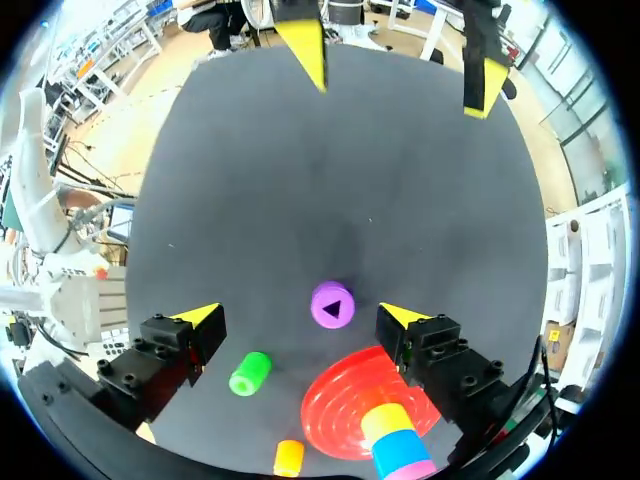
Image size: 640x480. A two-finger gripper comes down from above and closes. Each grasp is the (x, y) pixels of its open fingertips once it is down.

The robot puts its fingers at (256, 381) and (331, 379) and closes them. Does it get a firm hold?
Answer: No

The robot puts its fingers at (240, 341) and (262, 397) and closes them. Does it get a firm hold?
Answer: Yes

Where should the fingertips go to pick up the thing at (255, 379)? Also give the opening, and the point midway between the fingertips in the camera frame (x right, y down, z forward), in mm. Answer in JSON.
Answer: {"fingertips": [[233, 356], [273, 385]], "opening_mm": 47, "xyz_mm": [-51, 128, 162]}

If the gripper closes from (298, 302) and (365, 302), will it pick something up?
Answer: Yes

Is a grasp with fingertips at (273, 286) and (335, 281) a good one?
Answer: No

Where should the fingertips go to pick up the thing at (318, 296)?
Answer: [[301, 307], [363, 296]]

